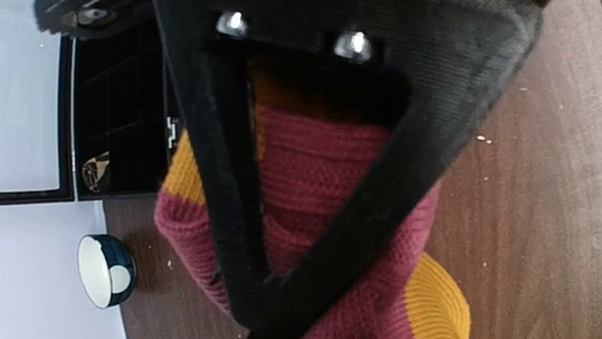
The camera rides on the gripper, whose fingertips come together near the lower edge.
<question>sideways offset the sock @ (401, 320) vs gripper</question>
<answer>Right: 1.9 centimetres</answer>
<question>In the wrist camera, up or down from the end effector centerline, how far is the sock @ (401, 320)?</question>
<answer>Up: 2.5 centimetres</answer>
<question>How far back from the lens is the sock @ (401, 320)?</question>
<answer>6.7 centimetres</answer>
